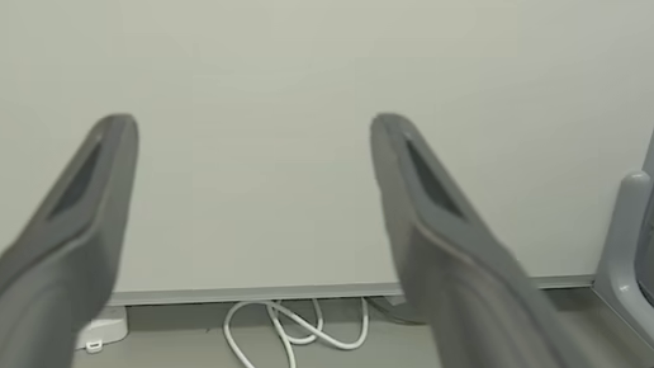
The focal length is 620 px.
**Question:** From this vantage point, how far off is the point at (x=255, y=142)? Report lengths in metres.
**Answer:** 0.734 m

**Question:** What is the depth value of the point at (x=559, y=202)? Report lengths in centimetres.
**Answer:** 85.9 cm

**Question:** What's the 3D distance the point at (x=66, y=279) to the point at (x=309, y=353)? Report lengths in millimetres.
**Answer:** 813 mm

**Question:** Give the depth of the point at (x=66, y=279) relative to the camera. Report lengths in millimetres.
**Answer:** 76 mm

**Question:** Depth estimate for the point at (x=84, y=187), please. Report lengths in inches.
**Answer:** 3.4 in

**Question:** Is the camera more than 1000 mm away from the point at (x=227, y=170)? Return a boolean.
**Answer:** false

